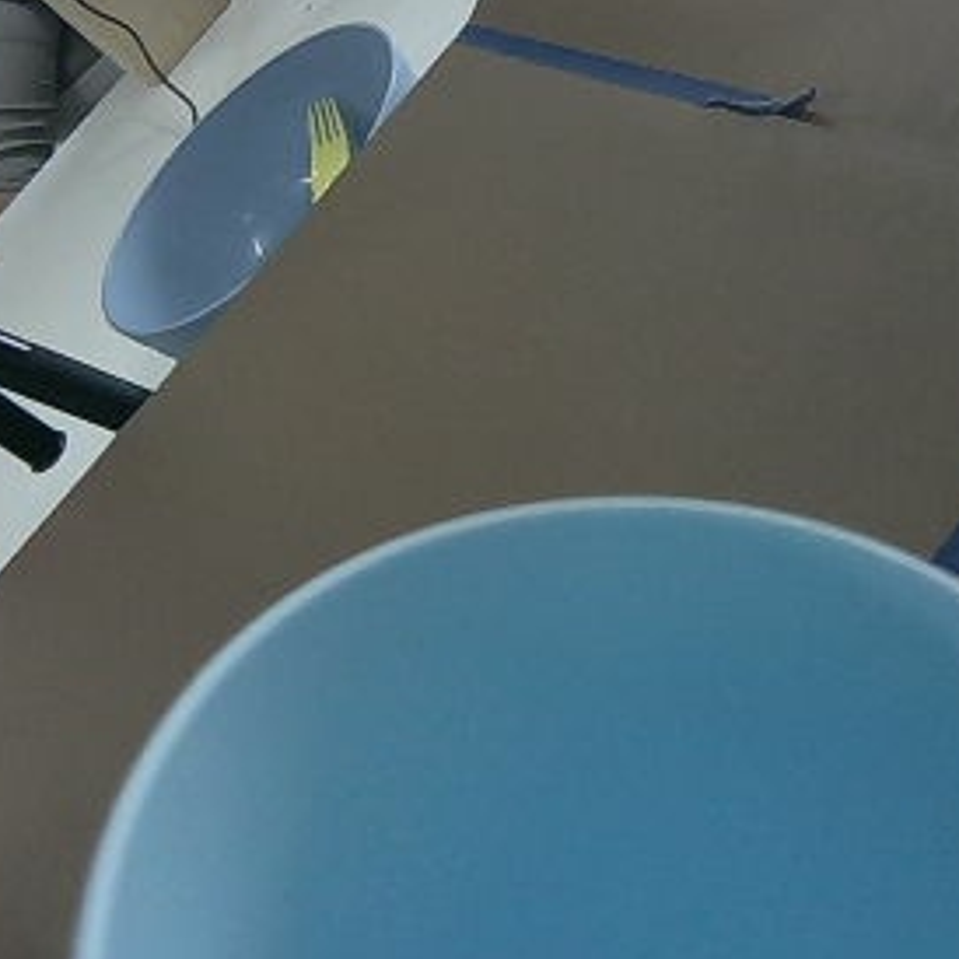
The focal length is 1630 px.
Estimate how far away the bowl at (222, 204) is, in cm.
81.5
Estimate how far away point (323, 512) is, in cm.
56.0
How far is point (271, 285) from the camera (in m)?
0.692
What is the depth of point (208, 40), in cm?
125.0
